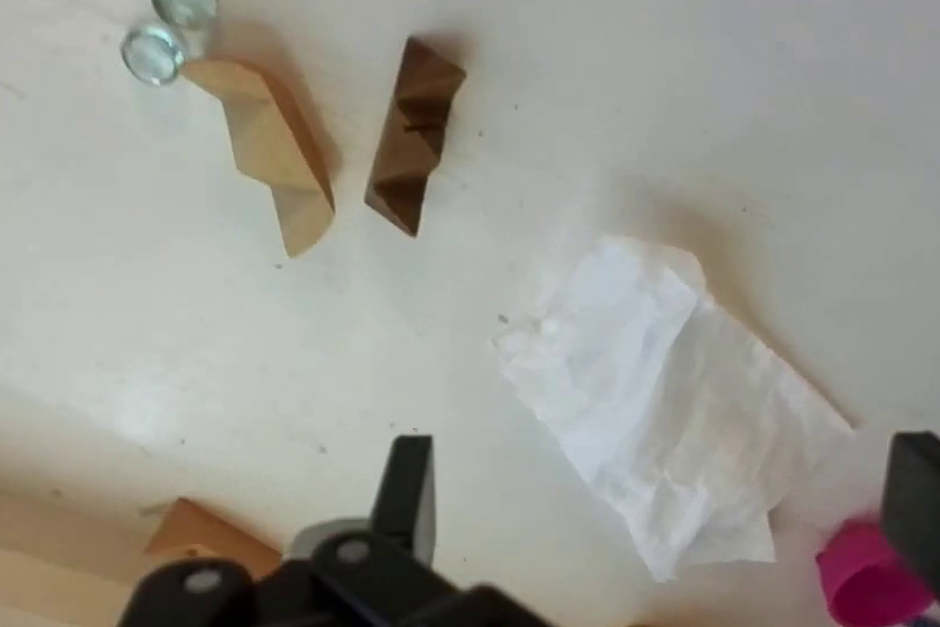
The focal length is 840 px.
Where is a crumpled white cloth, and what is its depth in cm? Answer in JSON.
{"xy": [685, 414], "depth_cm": 36.8}
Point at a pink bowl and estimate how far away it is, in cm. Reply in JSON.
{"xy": [857, 568], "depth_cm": 42.0}
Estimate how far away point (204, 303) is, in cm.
33.9
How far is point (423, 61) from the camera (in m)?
0.28
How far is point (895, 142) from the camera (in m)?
0.33
